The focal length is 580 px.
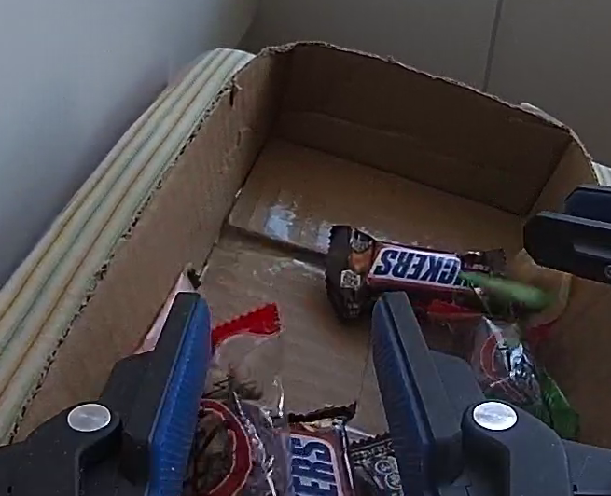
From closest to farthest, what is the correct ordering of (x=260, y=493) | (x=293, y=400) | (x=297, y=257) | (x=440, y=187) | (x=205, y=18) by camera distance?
(x=260, y=493), (x=293, y=400), (x=297, y=257), (x=440, y=187), (x=205, y=18)

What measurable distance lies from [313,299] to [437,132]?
0.118 meters

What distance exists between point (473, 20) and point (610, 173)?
356mm

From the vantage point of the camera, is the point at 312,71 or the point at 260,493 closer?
the point at 260,493

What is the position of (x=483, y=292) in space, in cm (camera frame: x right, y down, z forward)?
(7.4, 2.0, 23.3)

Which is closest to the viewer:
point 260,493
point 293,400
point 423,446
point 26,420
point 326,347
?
point 423,446

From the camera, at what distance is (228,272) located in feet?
0.802

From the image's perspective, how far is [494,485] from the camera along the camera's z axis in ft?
0.243

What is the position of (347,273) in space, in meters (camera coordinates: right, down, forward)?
(0.017, 0.011, 0.240)

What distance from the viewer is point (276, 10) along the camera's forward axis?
691 millimetres

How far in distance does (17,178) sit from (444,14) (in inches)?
22.58

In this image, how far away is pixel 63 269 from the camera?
22.9cm

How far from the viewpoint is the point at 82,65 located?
0.864 feet

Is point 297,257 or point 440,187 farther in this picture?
point 440,187

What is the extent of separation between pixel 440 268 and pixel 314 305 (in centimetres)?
5.5

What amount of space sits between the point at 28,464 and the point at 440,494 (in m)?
0.057

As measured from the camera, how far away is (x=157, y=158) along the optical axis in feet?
0.950

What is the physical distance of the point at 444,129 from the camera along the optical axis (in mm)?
294

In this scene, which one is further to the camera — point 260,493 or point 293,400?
point 293,400

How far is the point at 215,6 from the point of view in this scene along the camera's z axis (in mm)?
486

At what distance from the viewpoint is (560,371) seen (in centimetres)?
22.2

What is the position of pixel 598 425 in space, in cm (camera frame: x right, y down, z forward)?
(10.4, 6.7, 18.1)
